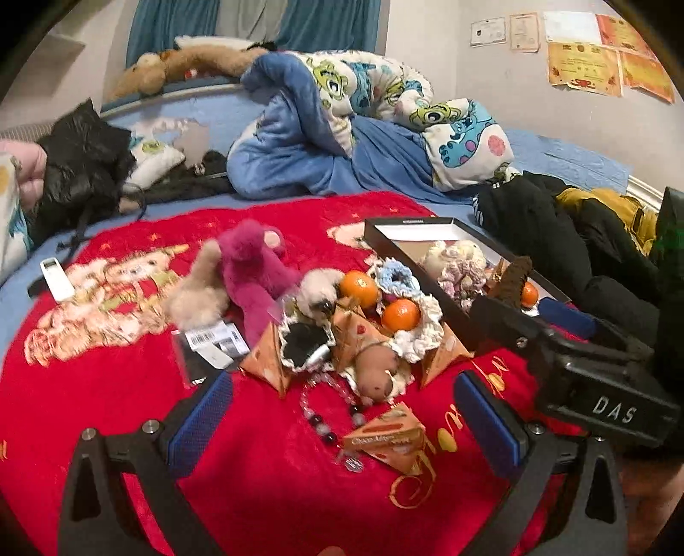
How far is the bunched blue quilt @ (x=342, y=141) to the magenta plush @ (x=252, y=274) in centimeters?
71.1 cm.

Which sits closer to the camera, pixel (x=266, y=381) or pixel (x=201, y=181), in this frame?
Pixel (x=266, y=381).

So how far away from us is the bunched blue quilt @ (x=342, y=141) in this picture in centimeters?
75.9 cm.

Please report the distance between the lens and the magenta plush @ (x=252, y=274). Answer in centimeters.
24.1 cm.

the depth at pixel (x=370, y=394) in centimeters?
18.2 cm.

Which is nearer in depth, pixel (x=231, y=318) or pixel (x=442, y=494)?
Pixel (x=442, y=494).

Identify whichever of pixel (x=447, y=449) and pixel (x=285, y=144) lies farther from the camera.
Pixel (x=285, y=144).

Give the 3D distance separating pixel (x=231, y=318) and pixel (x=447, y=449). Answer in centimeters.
24.1 cm.

